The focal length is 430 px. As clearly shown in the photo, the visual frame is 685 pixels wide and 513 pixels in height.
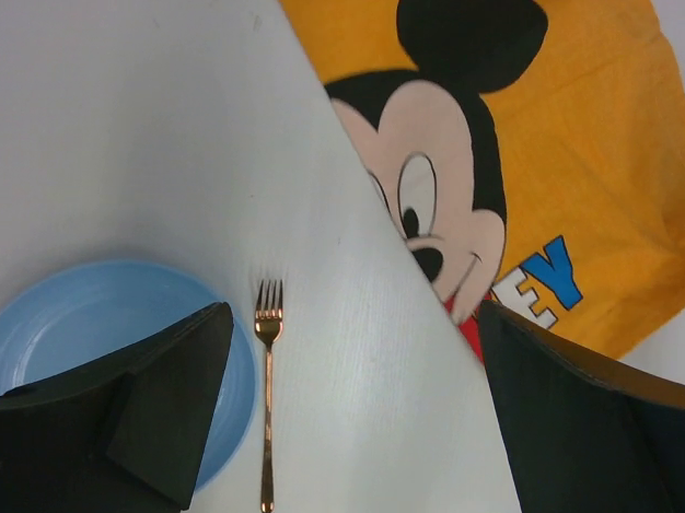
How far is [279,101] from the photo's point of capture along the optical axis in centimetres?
36.5

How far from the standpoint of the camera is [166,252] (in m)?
0.344

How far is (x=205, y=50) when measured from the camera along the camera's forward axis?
34.6cm

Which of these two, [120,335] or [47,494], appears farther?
[120,335]

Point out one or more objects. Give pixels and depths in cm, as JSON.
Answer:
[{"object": "mat", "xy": [520, 136], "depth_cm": 44.0}, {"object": "plate", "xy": [93, 344], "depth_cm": 32.9}]

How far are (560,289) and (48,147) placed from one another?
494 millimetres

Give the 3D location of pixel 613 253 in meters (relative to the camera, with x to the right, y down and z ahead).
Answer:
(0.313, -0.004, 0.484)

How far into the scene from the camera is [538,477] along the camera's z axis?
0.099 metres

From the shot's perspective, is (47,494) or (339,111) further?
(339,111)

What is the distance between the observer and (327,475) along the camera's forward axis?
39.3cm

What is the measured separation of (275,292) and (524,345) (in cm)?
28.4

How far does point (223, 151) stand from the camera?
35.4 cm

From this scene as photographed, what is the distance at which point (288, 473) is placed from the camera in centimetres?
38.2

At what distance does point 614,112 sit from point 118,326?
0.551 m

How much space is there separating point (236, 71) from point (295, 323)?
0.218m

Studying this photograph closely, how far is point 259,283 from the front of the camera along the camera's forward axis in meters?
0.367

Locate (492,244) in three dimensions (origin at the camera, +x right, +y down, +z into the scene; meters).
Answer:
(0.154, -0.012, 0.435)

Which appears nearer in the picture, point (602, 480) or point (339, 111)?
point (602, 480)
